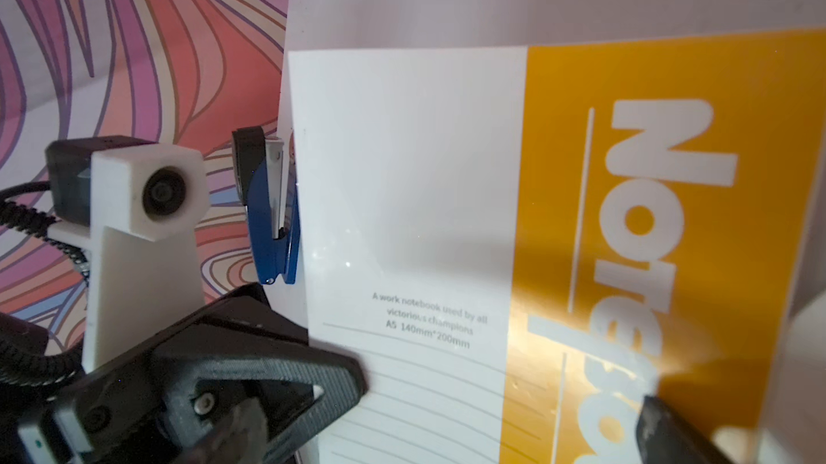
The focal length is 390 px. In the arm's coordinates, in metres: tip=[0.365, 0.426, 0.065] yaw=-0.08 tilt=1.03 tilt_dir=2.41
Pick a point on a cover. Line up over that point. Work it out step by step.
Cover: pixel (410, 185)
Spot straight below the gripper: (561, 385)
Error right in the picture ≈ -0.028 m
Error up in the picture ≈ 0.057 m
Picture right, in the arm's axes = (cos(yaw), sin(yaw)) = (cos(-0.08), sin(-0.08)) = (0.997, -0.080)
Picture up, in the arm's axes = (-sin(yaw), cos(yaw)) = (0.080, 0.997)
Move = error right × picture right + error up × picture up = -0.028 × (0.997, -0.080) + 0.057 × (0.080, 0.997) = (-0.023, 0.059) m
New position = tip + move = (0.365, 0.426) + (-0.023, 0.059) = (0.342, 0.485) m
Length of the move = √((-0.023)² + 0.059²) = 0.063 m
Already lined up (within 0.02 m)? 0.063 ≥ 0.02, so no
